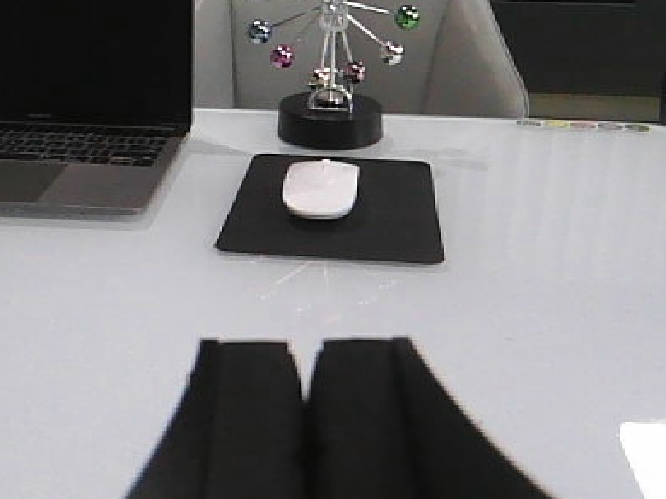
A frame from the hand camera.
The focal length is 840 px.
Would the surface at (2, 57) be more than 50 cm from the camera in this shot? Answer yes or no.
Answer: Yes
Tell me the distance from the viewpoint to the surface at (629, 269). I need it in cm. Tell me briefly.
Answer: The camera sees the surface at (629, 269) at a depth of 60.0 cm.
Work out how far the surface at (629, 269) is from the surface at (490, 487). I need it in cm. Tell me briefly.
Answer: The surface at (629, 269) and the surface at (490, 487) sit about 54.6 cm from each other.
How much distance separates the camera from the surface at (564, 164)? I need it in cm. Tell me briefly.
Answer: From where the picture was taken, the surface at (564, 164) is about 78.5 cm away.
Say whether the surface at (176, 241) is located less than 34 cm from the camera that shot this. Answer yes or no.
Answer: No
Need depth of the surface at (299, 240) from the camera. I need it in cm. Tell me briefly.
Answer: Relative to the camera, the surface at (299, 240) sits at a depth of 61.1 cm.
